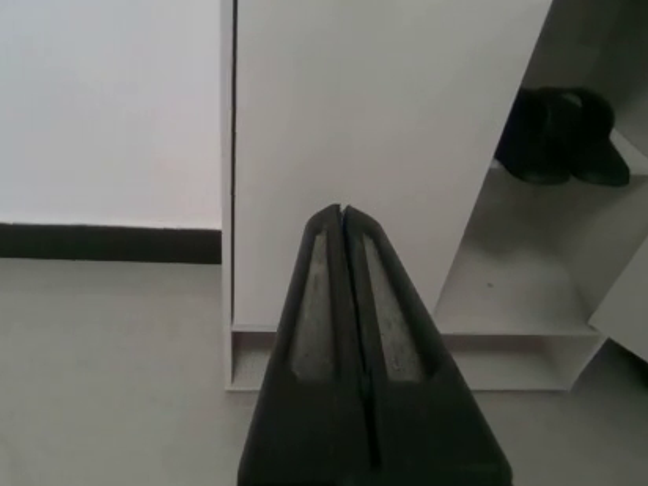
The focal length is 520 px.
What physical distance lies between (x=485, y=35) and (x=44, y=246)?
790mm

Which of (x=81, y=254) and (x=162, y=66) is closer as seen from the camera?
(x=162, y=66)

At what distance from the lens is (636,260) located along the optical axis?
664mm

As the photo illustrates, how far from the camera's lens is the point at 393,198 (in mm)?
548

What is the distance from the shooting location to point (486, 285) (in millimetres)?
793

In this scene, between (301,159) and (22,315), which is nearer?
(301,159)

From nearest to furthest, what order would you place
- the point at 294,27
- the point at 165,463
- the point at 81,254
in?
the point at 294,27 → the point at 165,463 → the point at 81,254

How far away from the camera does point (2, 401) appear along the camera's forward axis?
704 millimetres

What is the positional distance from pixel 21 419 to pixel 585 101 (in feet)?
2.898

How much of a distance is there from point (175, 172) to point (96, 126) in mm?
137

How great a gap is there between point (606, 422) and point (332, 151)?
2.172ft

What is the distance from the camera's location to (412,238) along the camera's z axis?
0.592 meters

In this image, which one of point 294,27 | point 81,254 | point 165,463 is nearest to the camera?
point 294,27

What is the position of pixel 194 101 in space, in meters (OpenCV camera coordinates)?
(-0.195, -0.212, 0.757)

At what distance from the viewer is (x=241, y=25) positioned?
40.2 centimetres

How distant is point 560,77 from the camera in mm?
798

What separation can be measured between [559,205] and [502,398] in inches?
13.05

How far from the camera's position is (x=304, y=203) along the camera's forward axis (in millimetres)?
531

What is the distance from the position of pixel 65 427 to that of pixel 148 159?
0.416m

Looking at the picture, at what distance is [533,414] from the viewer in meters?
0.813

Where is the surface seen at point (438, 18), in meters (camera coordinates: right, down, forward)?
(0.094, -0.187, 0.429)

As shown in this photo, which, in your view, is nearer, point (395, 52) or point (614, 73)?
point (395, 52)

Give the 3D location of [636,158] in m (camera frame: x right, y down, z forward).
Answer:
(0.404, -0.110, 0.676)
